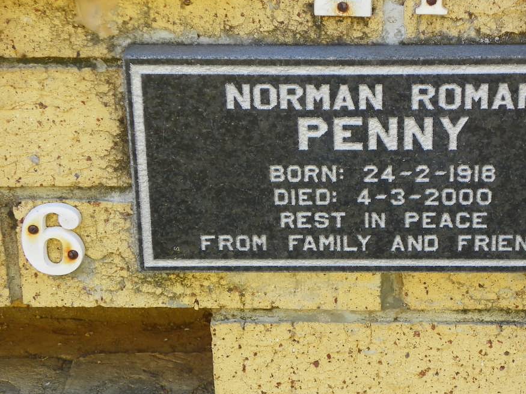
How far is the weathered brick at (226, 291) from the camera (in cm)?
99.0
